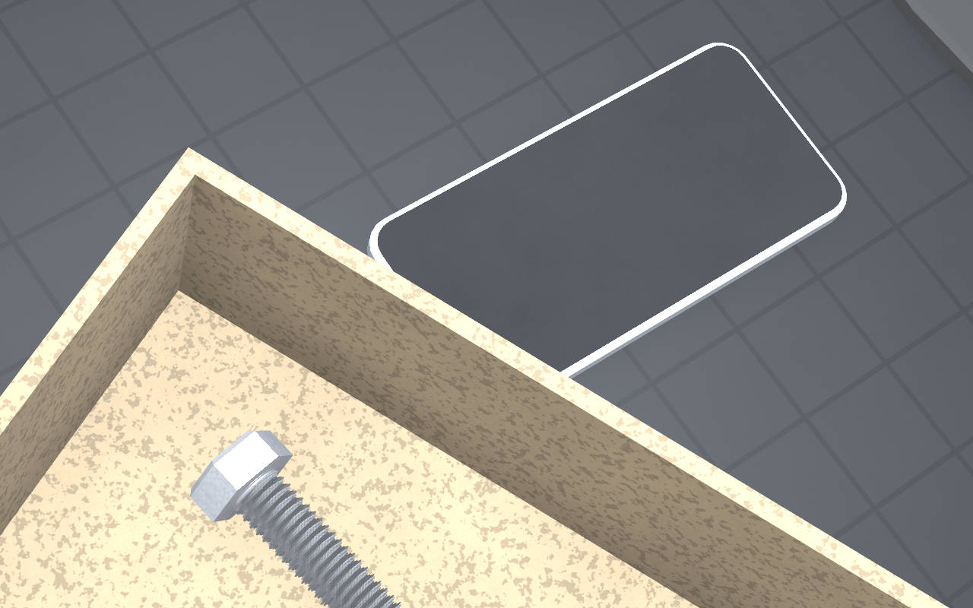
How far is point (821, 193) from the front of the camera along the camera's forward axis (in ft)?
2.070

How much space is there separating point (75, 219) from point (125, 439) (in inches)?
2.73

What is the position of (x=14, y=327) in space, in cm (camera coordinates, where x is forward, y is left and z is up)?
(57.2, 13.1, -0.7)

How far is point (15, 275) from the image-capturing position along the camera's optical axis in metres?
0.578

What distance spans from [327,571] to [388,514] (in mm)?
33

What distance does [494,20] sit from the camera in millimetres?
643

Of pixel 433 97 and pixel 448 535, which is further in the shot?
pixel 433 97

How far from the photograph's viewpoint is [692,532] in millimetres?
537

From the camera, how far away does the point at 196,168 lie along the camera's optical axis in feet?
1.703

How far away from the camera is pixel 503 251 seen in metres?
0.602

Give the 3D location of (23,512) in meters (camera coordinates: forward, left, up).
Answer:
(0.549, 0.123, -0.056)

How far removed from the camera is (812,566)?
1.699 ft

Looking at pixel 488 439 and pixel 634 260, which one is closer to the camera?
pixel 488 439

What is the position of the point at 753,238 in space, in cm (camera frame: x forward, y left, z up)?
(62.0, -8.0, 2.0)

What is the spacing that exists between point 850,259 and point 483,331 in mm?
164

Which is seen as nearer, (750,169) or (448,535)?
(448,535)

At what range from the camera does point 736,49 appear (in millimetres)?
648

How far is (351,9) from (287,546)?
0.181 m

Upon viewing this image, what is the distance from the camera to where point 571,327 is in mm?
596

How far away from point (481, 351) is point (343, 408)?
75mm
